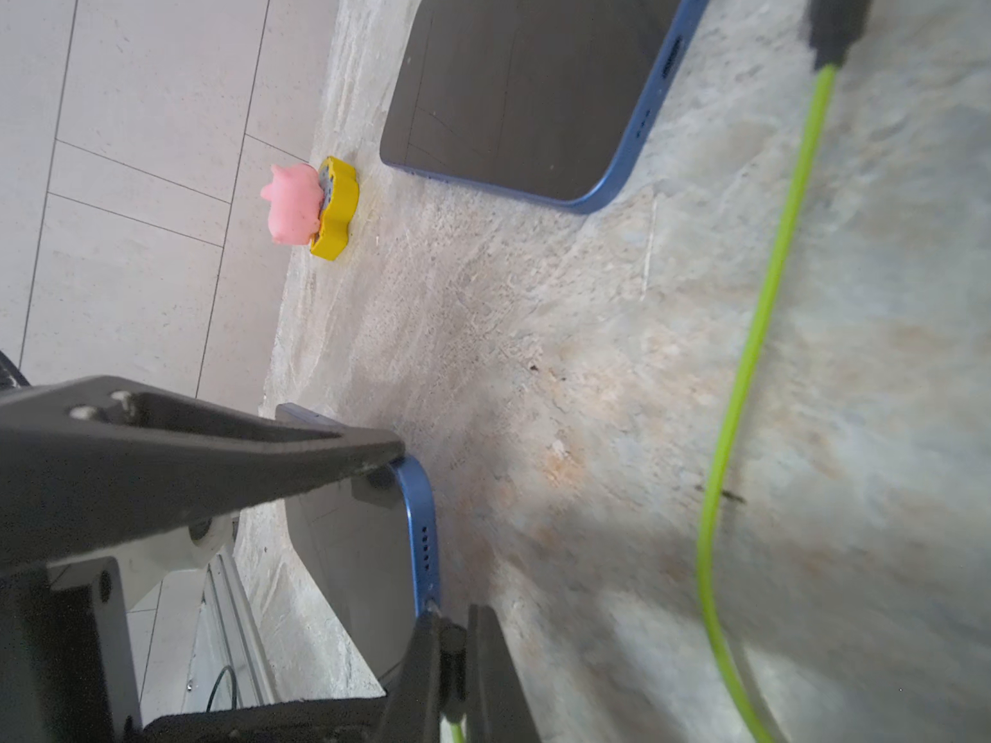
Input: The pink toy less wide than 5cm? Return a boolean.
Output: true
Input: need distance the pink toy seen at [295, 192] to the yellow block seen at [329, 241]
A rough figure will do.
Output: roughly 3cm
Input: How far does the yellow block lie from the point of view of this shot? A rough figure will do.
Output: roughly 26cm
